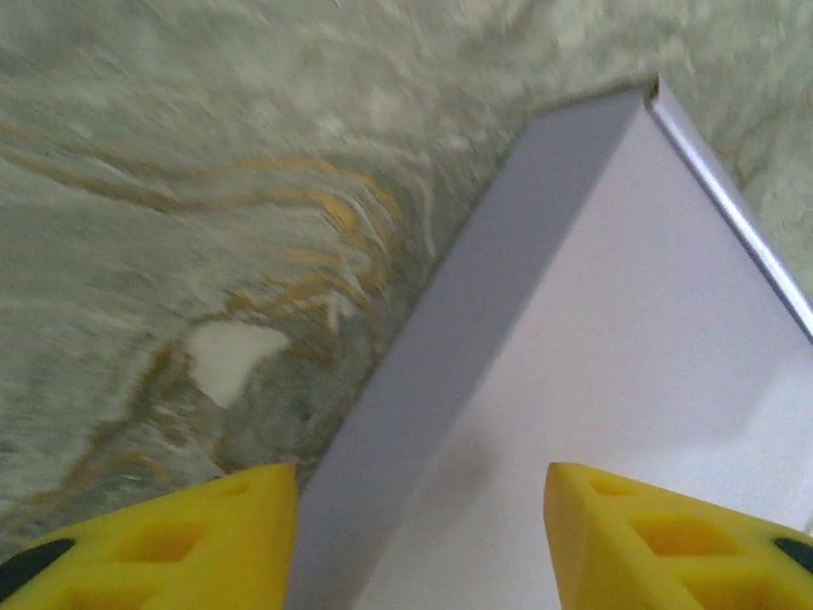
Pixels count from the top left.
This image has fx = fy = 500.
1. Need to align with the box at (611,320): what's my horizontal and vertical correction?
Right by 4.3 centimetres; up by 2.1 centimetres
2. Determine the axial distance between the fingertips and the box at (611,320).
3.0 centimetres
